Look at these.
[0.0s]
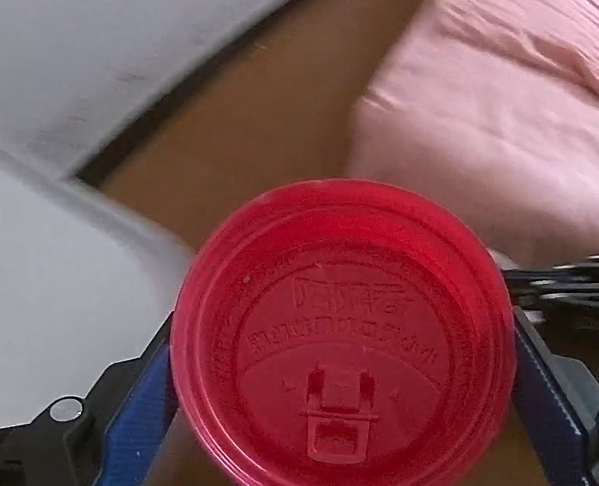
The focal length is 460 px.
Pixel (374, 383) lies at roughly 3.9 inches from the camera.
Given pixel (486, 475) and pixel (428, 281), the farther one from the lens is pixel (486, 475).
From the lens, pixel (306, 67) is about 52.6 inches away.
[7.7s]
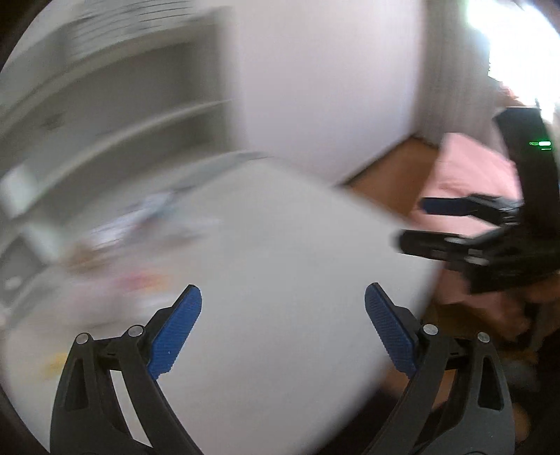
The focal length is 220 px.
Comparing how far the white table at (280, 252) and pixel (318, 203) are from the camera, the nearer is the white table at (280, 252).
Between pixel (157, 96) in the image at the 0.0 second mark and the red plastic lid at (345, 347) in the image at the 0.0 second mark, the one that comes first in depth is the red plastic lid at (345, 347) in the image at the 0.0 second mark.
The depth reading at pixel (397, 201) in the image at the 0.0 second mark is 4.0 inches.
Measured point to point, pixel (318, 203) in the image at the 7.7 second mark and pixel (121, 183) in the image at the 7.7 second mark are 17.7 inches apart.
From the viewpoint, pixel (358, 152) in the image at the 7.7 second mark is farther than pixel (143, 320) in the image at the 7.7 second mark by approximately 45.3 inches.
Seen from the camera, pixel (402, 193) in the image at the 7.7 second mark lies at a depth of 56.2 inches.
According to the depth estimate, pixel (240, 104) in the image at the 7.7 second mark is 22.3 inches from the camera.
